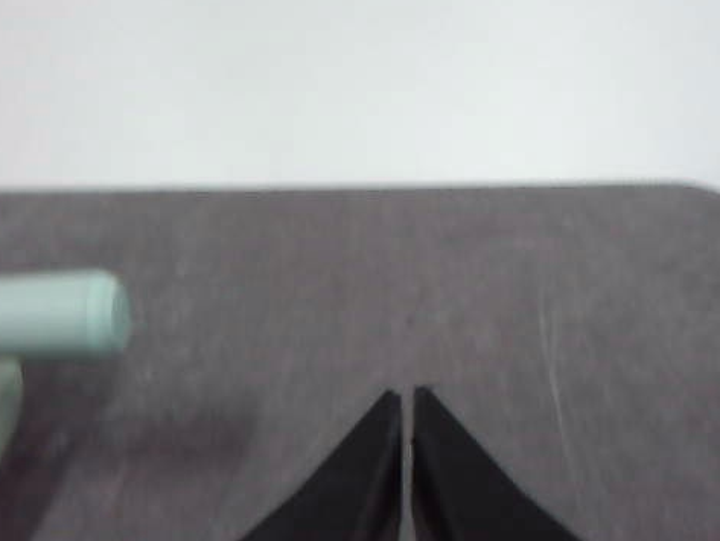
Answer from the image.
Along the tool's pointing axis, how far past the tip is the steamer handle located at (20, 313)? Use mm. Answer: Roughly 117 mm ahead of the tips.
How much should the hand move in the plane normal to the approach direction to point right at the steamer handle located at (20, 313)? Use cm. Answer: You'd move 13.7 cm left and 3.9 cm down.
